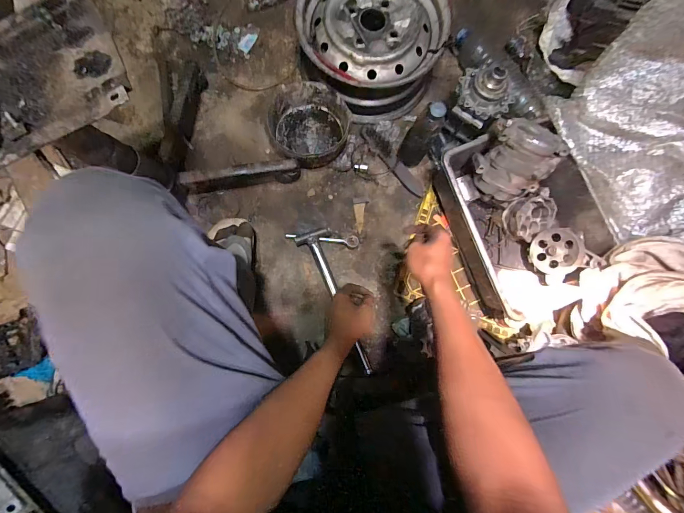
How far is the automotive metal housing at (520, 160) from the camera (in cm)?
70.1
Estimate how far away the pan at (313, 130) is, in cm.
83.0
